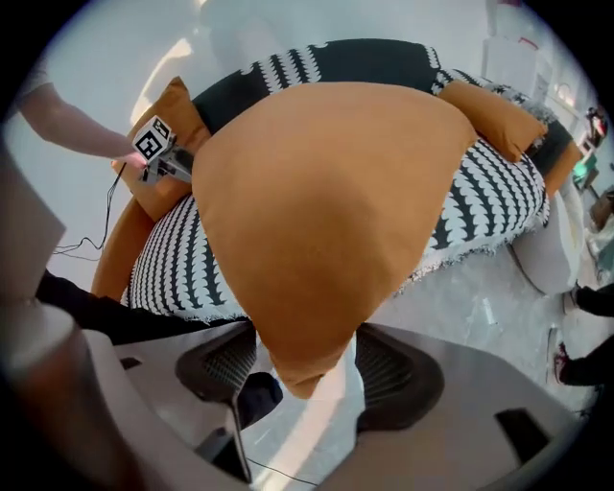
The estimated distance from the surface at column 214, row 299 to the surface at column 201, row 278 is 48 millimeters.
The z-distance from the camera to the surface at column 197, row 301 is 215 millimeters.
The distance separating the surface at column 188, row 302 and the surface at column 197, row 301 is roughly 29 millimeters.
